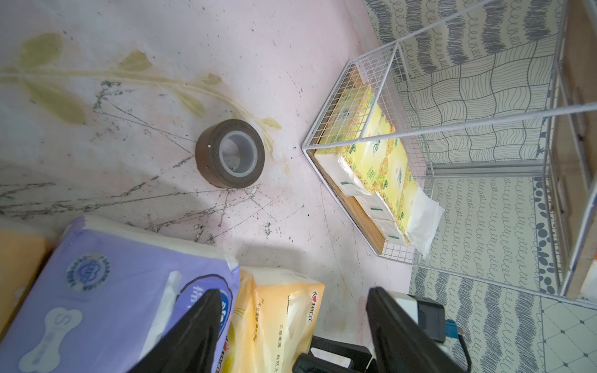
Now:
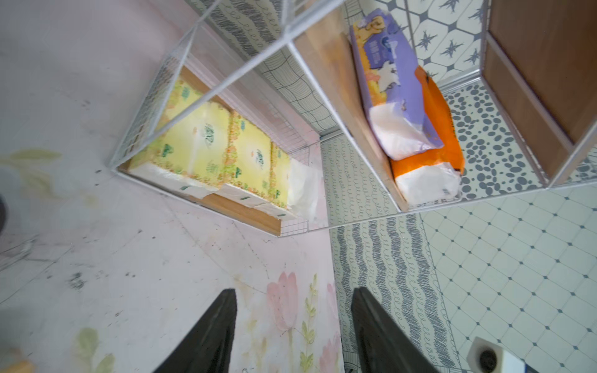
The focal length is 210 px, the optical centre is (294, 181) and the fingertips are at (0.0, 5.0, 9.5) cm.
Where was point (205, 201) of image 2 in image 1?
[345, 199]
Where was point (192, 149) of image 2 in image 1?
[364, 152]
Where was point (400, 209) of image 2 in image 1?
[565, 294]
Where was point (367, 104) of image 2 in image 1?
out of view
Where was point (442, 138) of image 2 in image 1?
out of view
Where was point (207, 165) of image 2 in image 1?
[369, 170]
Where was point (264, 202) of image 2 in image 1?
[389, 219]
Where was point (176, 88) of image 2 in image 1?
[368, 95]
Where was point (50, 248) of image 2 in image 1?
[262, 196]
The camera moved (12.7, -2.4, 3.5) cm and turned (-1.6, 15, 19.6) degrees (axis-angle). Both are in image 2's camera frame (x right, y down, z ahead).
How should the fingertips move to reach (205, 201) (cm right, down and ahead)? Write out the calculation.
Match in image 1: (345, 199)
Lens distortion: small
With the camera's turn undone = (345, 199) rotated by (1.6, -15, -19.6) degrees = (292, 184)
Shift in x = 292 - 205 = 87 px
Pixels from centre = 292 - 294 = -2 px
Depth = (focal length * move right - pixels from centre * move ahead) / shift = (210 * 12.7 - (-2) * 3.5) / 87 = (2667 - (-7)) / 87 = 2674 / 87 = 30.7 cm
Right of the camera ~ -13.1 cm
Down from the camera ~ 2.7 cm
Offset = (right, down, depth) - fingertips = (-13.1, 2.7, 30.7) - (0.0, 5.0, 9.5) = (-13.1, -2.3, 21.2) cm
Is that point where the fingertips would close? no
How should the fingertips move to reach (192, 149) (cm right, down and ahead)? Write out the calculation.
Match in image 1: (364, 152)
Lens distortion: small
With the camera's turn undone = (364, 152) rotated by (1.6, -15, -19.6) degrees = (294, 136)
Shift in x = 294 - 192 = 102 px
Pixels from centre = 294 - 294 = 0 px
Depth = (focal length * move right - pixels from centre * move ahead) / shift = (210 * 12.7 - 0 * 3.5) / 102 = (2667 - 0) / 102 = 2667 / 102 = 26.1 cm
Right of the camera ~ -12.8 cm
Down from the camera ~ -3.7 cm
Offset = (right, down, depth) - fingertips = (-12.8, -3.7, 26.1) - (0.0, 5.0, 9.5) = (-12.8, -8.7, 16.6) cm
Is that point where the fingertips would close? no
